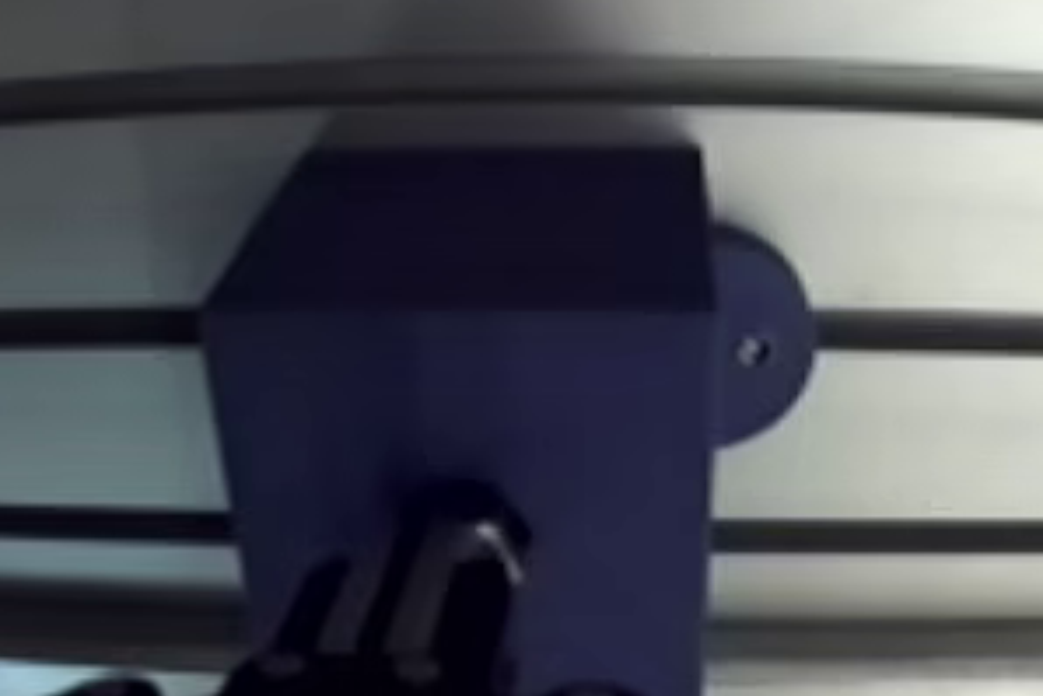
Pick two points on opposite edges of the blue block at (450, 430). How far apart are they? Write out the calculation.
Actual span ~ 7.2 cm
Endpoints: (222, 430), (712, 430)
Span in the image = 712 - 222 = 490 px
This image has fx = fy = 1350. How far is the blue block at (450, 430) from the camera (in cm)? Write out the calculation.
Distance from the camera = focal length * actual span / span in the image = 1350 * 7.2 / 490 = 19.8 cm
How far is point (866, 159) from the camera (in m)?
0.24
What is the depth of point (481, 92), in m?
0.24
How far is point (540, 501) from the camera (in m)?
0.20
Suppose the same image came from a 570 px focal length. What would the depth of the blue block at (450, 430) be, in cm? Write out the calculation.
Distance from the camera = focal length * actual span / span in the image = 570 * 7.2 / 490 = 8.4 cm
